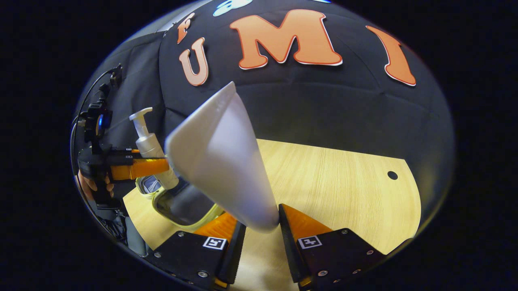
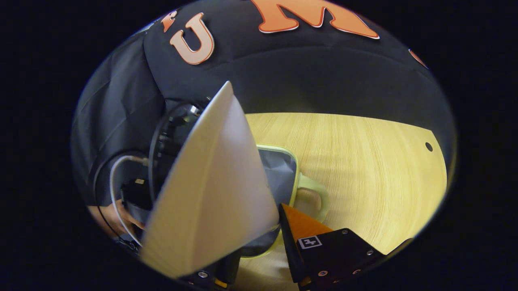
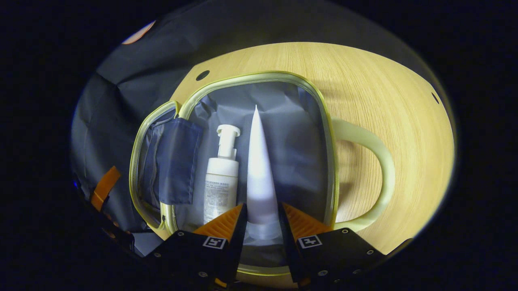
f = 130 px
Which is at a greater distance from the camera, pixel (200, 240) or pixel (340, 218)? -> pixel (340, 218)
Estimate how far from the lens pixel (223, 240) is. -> approximately 64 mm
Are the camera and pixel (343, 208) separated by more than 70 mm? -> yes
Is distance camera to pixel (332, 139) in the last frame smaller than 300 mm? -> yes
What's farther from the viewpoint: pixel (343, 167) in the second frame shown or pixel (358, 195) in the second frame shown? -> pixel (343, 167) in the second frame shown
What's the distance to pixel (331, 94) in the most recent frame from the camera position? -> approximately 186 mm
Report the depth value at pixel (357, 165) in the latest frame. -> approximately 153 mm
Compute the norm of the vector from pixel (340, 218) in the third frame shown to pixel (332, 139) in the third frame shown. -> approximately 136 mm
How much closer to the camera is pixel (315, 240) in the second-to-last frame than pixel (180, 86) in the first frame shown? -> 533 mm
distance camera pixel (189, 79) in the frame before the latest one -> approximately 479 mm
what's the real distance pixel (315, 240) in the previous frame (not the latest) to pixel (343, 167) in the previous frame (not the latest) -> approximately 280 mm
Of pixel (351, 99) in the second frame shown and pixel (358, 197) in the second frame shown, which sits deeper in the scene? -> pixel (351, 99) in the second frame shown
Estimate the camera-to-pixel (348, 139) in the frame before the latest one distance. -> approximately 329 mm
